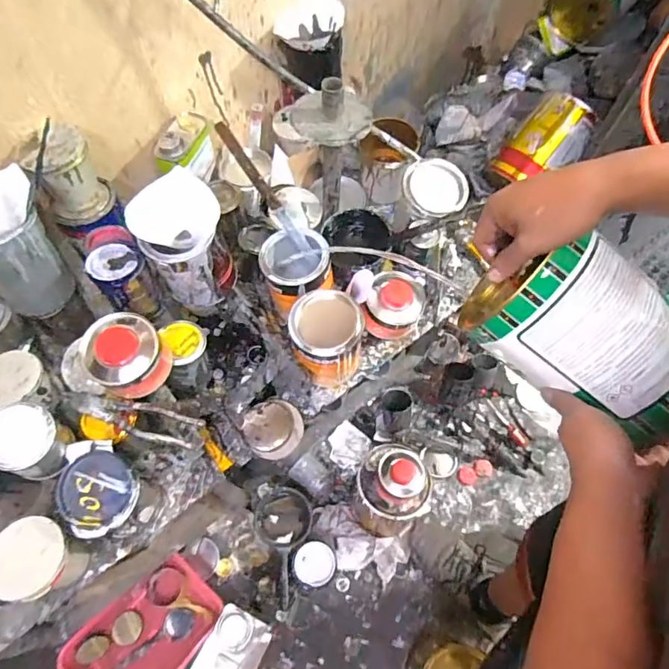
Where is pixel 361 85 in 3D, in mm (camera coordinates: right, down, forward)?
(59, -555, 1064)

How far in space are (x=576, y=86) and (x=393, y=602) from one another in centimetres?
140.2

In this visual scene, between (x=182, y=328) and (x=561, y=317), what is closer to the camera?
(x=561, y=317)

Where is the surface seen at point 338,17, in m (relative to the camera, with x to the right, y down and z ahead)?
(0.007, -0.545, 0.820)

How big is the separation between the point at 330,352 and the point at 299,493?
65.8cm

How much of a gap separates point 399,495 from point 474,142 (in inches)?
33.75

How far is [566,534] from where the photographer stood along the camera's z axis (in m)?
0.367

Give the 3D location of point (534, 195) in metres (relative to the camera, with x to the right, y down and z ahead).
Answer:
(0.173, -0.120, 0.412)

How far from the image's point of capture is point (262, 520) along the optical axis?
1167 mm

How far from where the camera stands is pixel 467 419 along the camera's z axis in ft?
4.425

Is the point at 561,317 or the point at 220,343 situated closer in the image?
the point at 561,317

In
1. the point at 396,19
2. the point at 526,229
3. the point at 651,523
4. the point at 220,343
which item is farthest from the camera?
the point at 396,19

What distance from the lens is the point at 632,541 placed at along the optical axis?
0.351 metres

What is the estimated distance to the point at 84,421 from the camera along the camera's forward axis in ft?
2.067

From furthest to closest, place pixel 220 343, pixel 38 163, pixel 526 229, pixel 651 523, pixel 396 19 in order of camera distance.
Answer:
1. pixel 396 19
2. pixel 220 343
3. pixel 38 163
4. pixel 526 229
5. pixel 651 523

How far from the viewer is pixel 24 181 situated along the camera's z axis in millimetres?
651

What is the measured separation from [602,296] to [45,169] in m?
0.711

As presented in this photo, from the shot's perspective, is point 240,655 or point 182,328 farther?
point 240,655

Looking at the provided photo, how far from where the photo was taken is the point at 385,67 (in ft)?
3.524

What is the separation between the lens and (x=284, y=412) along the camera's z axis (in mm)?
748

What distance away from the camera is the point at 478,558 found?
1.144 metres

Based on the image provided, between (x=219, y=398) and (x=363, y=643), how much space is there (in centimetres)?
76.9

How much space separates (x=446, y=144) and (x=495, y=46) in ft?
1.524
